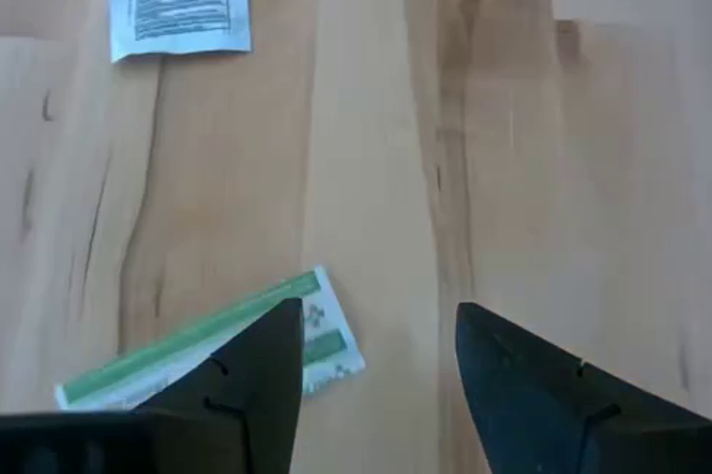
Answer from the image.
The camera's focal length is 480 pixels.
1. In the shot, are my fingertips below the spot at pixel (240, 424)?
No.
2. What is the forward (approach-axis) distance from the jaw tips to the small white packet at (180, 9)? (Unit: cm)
About 9.6 centimeters along the axis.
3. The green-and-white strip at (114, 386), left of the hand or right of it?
Left, judging by the image.
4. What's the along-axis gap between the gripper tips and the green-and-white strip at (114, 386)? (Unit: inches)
That'd be 0.8 inches.
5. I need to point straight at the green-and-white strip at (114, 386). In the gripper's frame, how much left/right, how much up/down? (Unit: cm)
The gripper should go 7.9 centimeters left and 3.5 centimeters down.
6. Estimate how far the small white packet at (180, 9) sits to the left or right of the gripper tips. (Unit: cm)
7.0 centimeters left, approximately.
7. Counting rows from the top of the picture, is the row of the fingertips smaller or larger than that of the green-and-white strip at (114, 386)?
The row number is smaller for the fingertips.
